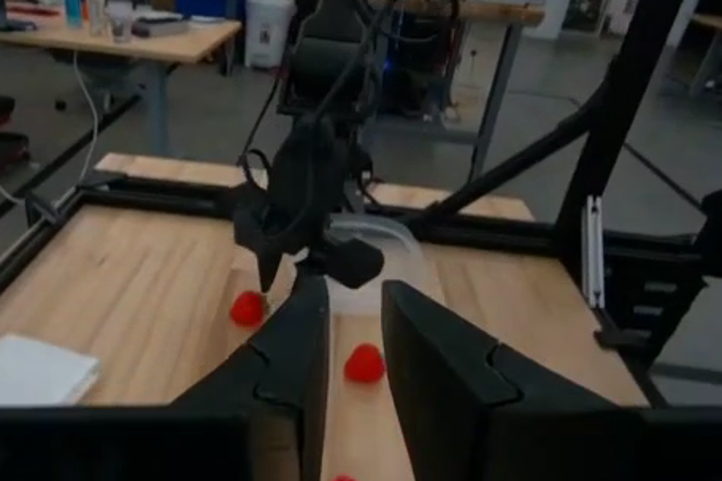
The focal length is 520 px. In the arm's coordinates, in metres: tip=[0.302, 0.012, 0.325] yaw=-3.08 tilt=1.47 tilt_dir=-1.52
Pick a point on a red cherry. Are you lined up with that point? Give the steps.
Red cherry: pixel (365, 365)
Where the gripper would land, going straight down: below the image
Offset right in the image: about 0.080 m
Offset up in the image: about 0.319 m
Image right, in the arm's axes = (cos(yaw), sin(yaw)) = (cos(-3.08), sin(-3.08)) = (-0.998, -0.062)
Image up, in the arm's axes = (-sin(yaw), cos(yaw)) = (0.062, -0.998)
Move = offset right * image right + offset up * image up = 0.080 * (-0.998, -0.062) + 0.319 * (0.062, -0.998) = (-0.060, -0.323) m
Goal = tip + move = (0.302, 0.012) + (-0.060, -0.323) = (0.242, -0.311) m
Distance to move = sqrt((-0.060)^2 + (-0.323)^2) = 0.329 m
Lined up (within 0.02 m)? 0.329 >= 0.02, so no
